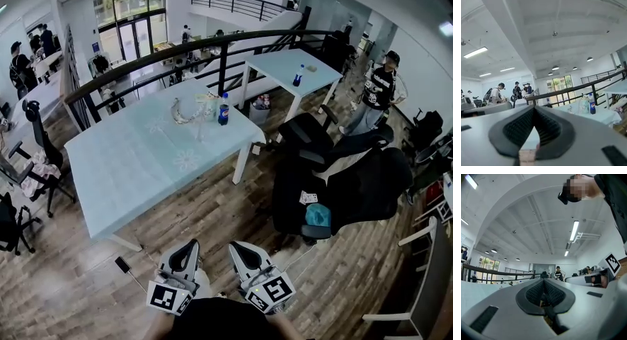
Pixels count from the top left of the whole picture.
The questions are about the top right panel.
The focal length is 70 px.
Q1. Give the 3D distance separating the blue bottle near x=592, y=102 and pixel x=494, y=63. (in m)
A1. 6.373 metres.

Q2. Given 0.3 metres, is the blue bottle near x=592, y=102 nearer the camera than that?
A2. No.

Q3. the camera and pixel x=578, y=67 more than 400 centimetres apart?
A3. Yes.

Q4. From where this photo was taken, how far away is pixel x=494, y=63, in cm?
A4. 484.8 centimetres.

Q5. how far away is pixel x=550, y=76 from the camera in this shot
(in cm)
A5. 741.0 centimetres.

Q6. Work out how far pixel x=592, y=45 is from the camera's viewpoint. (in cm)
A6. 547.9 centimetres.

